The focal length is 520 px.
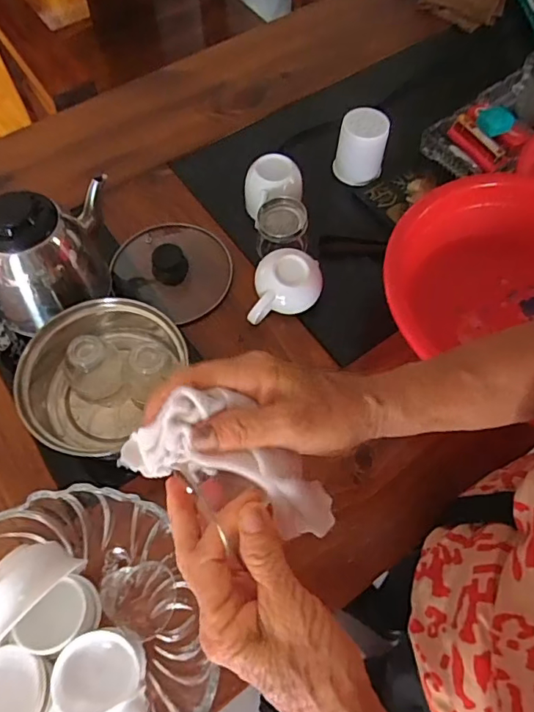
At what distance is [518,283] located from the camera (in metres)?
0.62

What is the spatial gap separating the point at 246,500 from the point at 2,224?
0.38m

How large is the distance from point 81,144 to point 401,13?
0.58m

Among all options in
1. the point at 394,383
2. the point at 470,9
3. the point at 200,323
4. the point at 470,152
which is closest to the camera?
the point at 394,383

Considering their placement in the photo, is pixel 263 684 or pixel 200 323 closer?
pixel 263 684

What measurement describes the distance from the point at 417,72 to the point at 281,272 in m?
0.50

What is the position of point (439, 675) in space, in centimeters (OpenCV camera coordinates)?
(12.9, 23.9, 39.8)

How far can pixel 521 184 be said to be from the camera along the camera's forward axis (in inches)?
23.57

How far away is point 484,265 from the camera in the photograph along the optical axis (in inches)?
24.70

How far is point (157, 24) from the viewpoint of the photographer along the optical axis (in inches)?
53.17

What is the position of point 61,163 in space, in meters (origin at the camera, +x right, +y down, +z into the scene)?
(-0.305, -0.288, 0.759)

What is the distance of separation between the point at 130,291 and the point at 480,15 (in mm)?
762

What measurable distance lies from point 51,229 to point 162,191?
21.0 cm

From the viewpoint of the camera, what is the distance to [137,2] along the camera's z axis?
4.252 ft

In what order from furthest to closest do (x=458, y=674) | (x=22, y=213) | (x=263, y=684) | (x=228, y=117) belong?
1. (x=228, y=117)
2. (x=22, y=213)
3. (x=458, y=674)
4. (x=263, y=684)

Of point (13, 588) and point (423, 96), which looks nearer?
point (13, 588)

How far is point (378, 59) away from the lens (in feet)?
2.78

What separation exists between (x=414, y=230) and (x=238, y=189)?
11.12 inches

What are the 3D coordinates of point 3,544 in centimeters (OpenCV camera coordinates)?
(-22.5, 16.0, 44.4)

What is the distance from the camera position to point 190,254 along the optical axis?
25.84 inches

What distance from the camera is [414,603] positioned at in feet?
1.45

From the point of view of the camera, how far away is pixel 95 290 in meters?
0.63
